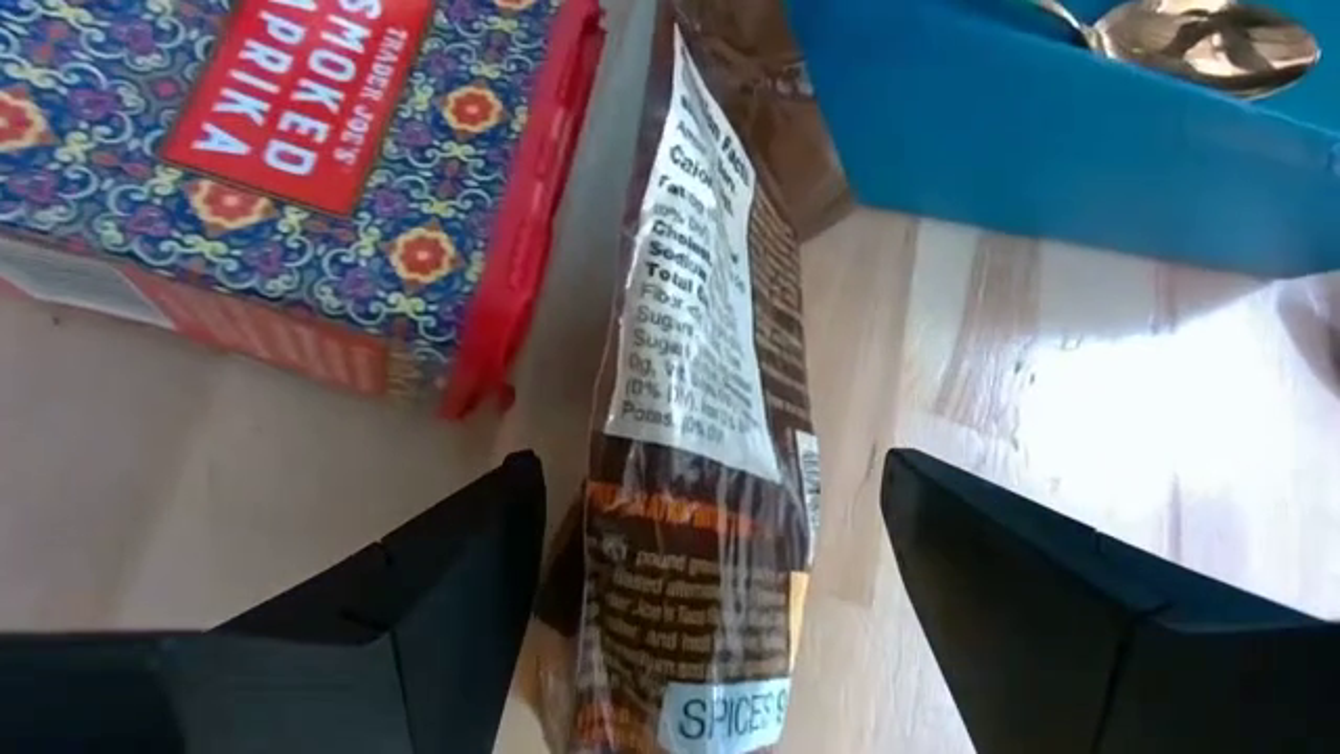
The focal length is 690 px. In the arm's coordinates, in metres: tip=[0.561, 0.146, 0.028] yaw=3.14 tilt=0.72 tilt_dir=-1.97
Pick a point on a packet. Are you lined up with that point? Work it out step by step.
Packet: at (702, 419)
Spot straight below the gripper: (731, 490)
Offset right in the image ≈ -0.012 m
Offset up in the image ≈ 0.007 m
Image right, in the arm's axes = (cos(yaw), sin(yaw)) = (cos(3.14), sin(3.14)) = (-1.000, 0.002)
Image up, in the arm's axes = (-sin(yaw), cos(yaw)) = (-0.002, -1.000)
Move = offset right * image right + offset up * image up = -0.012 * (-1.000, 0.002) + 0.007 * (-0.002, -1.000) = (0.012, -0.007) m
New position = tip + move = (0.561, 0.146) + (0.012, -0.007) = (0.573, 0.139) m
Distance to move = sqrt(0.012^2 + (-0.007)^2) = 0.014 m
Lined up (within 0.02 m)? 0.014 < 0.02, so yes
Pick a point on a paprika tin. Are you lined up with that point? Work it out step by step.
Paprika tin: at (275, 170)
Spot straight below the gripper: (731, 490)
Offset right in the image ≈ -0.067 m
Offset up in the image ≈ 0.033 m
Image right, in the arm's axes = (cos(yaw), sin(yaw)) = (cos(3.14), sin(3.14)) = (-1.000, 0.002)
Image up, in the arm's axes = (-sin(yaw), cos(yaw)) = (-0.002, -1.000)
Move = offset right * image right + offset up * image up = -0.067 * (-1.000, 0.002) + 0.033 * (-0.002, -1.000) = (0.067, -0.033) m
New position = tip + move = (0.561, 0.146) + (0.067, -0.033) = (0.628, 0.113) m
Distance to move = sqrt(0.067^2 + (-0.033)^2) = 0.075 m
Lined up (within 0.02 m)? 0.075 >= 0.02, so no
